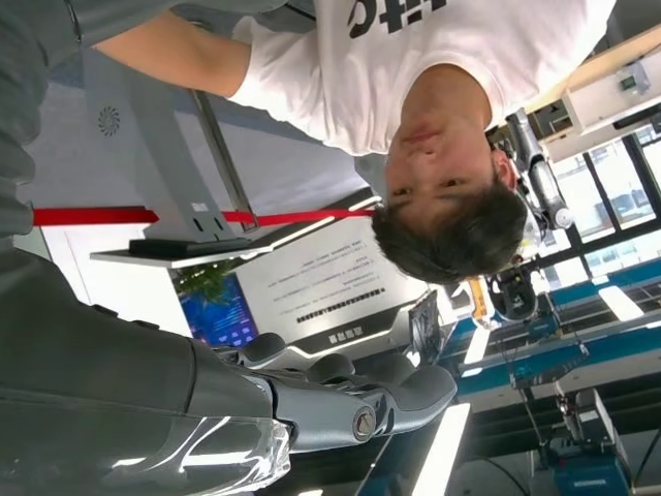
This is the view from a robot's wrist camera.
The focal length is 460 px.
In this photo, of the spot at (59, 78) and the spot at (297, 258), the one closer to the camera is the spot at (59, 78).
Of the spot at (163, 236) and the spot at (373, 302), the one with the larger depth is the spot at (373, 302).
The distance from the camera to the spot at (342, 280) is 9.3 m.
